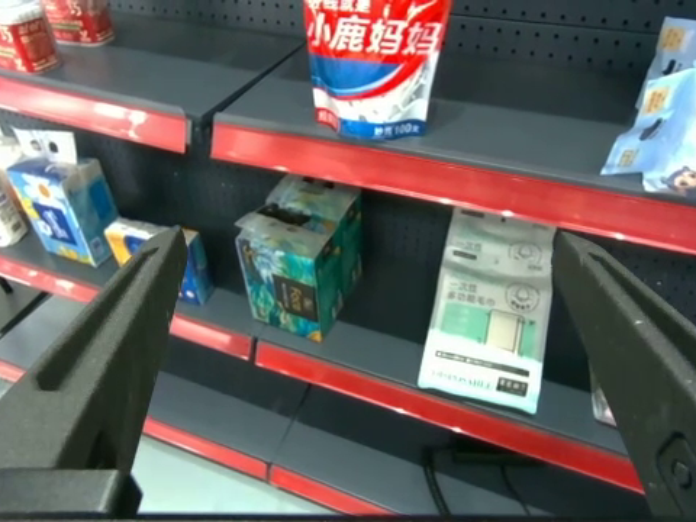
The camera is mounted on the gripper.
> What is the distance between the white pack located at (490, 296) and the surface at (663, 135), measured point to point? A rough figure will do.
Roughly 36cm
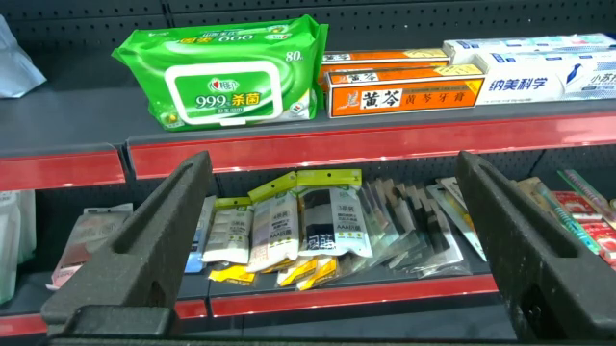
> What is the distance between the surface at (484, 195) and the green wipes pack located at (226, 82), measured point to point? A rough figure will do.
Roughly 29cm
